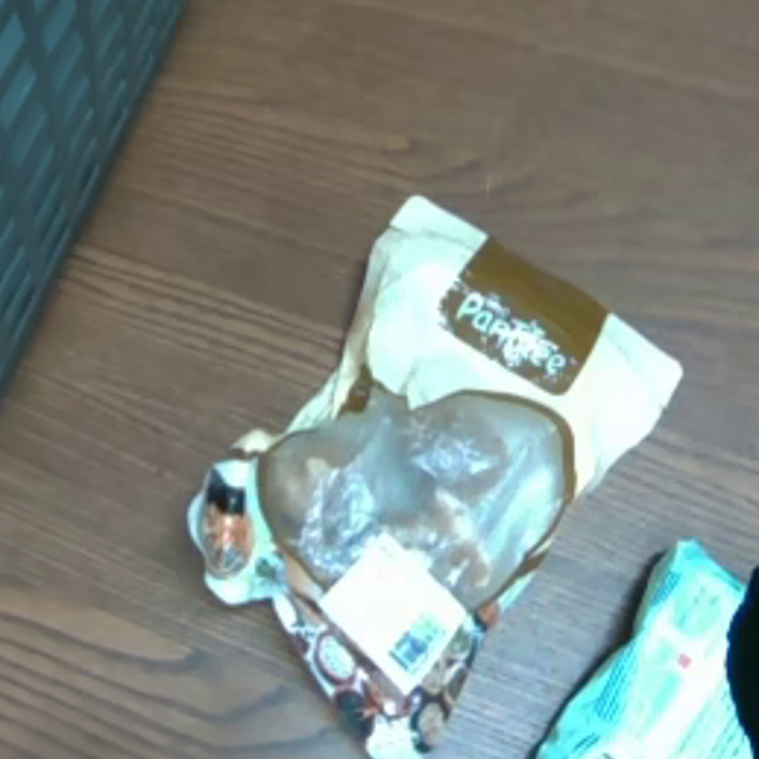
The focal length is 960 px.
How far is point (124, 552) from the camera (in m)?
0.419
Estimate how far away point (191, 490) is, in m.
0.431
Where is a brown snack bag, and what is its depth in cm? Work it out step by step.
Pixel: (376, 517)
Opposite edges: (303, 409), (535, 568)
Size in pixels = sqrt((535 - 303)**2 + (568 - 409)**2) = 281 px
Physical size ~ 12.2 cm
Distance from the camera = focal length * physical size / size in pixels = 960 * 12.2 / 281 = 41.7 cm
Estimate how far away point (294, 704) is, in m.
0.390
